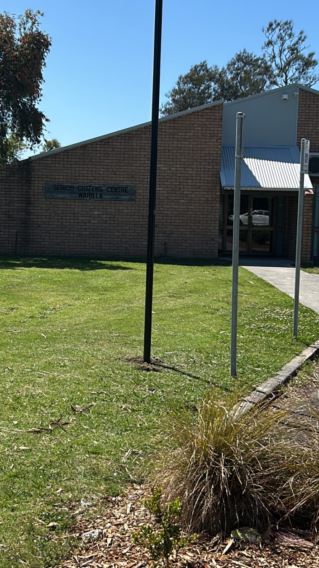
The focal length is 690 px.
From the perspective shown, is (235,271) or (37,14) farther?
(37,14)

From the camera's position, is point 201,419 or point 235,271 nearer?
point 201,419

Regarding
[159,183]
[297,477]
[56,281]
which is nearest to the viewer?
[297,477]

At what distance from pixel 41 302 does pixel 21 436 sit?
675 centimetres

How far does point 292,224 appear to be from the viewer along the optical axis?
2426 centimetres

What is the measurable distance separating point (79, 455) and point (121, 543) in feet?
3.67

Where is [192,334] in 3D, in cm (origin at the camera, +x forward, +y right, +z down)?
(874, 41, 63)

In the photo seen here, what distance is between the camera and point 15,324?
29.7ft

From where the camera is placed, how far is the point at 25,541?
3.32 m

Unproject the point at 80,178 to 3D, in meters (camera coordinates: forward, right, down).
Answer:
(22.34, -2.59, -3.46)

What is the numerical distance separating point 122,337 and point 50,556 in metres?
5.21

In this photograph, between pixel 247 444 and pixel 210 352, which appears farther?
pixel 210 352

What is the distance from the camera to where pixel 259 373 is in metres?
6.84

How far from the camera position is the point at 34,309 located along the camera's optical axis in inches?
415

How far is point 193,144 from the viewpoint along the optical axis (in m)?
22.2

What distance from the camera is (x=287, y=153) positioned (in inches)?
975

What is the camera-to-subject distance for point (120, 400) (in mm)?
5678

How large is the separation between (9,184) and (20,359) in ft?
53.3

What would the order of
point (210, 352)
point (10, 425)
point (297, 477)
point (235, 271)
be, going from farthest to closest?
point (210, 352)
point (235, 271)
point (10, 425)
point (297, 477)

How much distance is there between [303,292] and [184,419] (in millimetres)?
10771

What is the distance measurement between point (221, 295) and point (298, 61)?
49024 mm

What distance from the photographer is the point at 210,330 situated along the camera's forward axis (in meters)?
9.12

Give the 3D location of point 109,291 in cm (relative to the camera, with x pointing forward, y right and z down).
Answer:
(1318, -95, 12)
